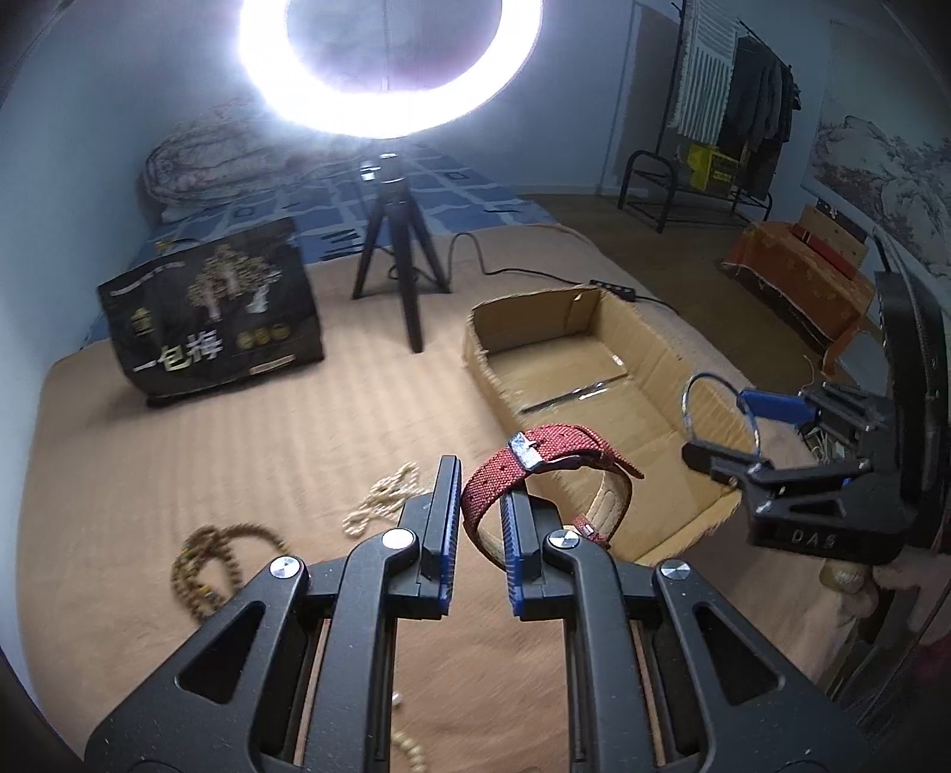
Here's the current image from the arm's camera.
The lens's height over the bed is 26cm.
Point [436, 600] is 18cm above the bed.
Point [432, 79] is 27cm above the bed.
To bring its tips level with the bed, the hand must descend 14cm.
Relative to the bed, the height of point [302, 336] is 4cm.
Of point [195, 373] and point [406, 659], point [195, 373] is higher.
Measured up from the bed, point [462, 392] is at 0cm.
